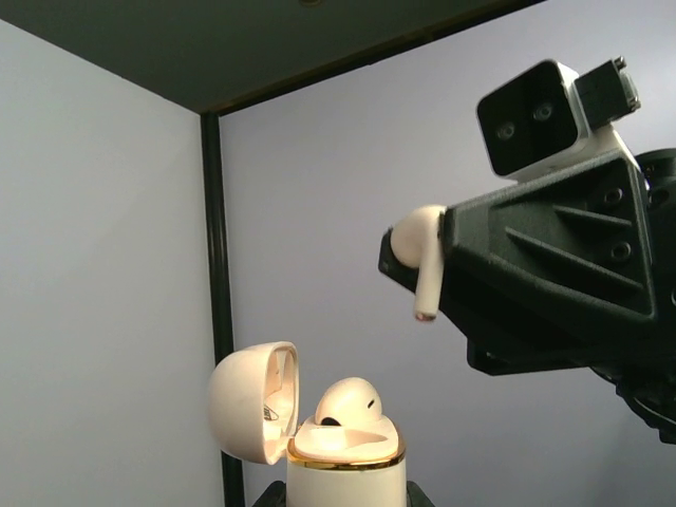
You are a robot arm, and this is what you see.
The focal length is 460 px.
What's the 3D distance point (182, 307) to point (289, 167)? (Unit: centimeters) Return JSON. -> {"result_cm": 34.4}
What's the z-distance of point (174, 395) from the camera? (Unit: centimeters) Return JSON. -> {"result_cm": 83.1}
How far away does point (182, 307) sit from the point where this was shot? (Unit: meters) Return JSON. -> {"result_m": 0.876}
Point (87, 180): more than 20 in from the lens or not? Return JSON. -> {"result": true}
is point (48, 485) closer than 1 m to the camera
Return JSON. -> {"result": true}
